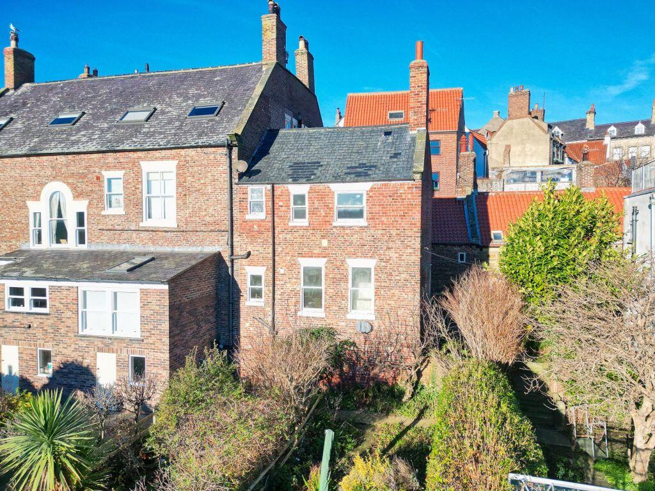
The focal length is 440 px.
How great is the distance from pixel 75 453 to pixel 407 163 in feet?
44.9

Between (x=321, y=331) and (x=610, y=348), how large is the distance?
9.31 m

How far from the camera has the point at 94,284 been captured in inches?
615

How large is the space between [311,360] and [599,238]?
12.8m

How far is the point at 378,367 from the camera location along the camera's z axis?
16422 mm

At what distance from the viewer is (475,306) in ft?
50.4

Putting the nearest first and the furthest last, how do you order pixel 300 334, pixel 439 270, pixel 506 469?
pixel 506 469 → pixel 300 334 → pixel 439 270

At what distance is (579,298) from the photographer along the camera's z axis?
10.9 meters

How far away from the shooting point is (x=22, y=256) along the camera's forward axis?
19016 mm

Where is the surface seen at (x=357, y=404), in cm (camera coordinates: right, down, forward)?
(109, 572, 1566)

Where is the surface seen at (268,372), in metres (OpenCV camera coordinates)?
(-1.64, 3.51, 12.05)

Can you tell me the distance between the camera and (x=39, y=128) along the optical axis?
68.6 feet

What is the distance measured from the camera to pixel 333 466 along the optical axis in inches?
458

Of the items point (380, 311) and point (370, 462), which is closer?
point (370, 462)

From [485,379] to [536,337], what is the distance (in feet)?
21.2

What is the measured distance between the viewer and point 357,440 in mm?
13219

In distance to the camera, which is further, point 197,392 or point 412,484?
point 197,392

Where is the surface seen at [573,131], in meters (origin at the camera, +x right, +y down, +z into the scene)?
(40.40, -18.76, 71.50)

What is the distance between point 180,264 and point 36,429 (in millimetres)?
7575

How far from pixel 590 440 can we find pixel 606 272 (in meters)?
5.03

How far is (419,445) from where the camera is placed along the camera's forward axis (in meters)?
12.6

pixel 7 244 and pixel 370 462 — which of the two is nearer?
pixel 370 462

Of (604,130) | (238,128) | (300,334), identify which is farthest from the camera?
(604,130)
